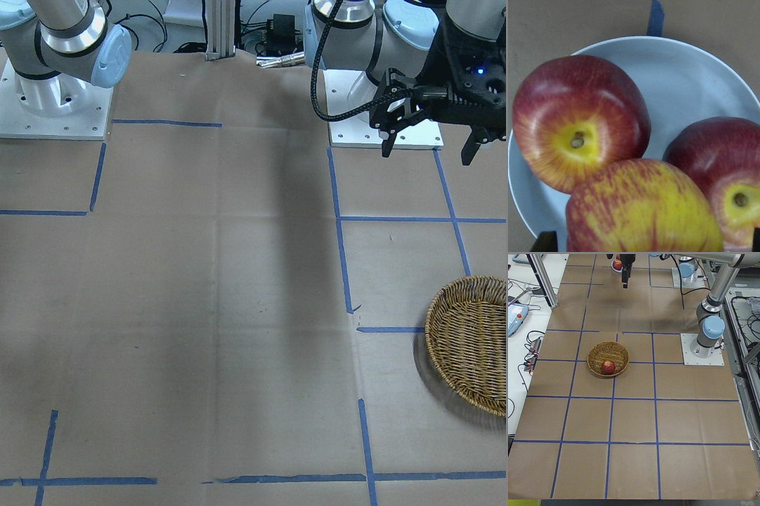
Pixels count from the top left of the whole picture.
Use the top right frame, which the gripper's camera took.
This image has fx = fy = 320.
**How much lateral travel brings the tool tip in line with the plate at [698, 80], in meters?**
Right 0.034 meters

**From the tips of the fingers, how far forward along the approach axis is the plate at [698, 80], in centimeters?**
6.2 centimeters

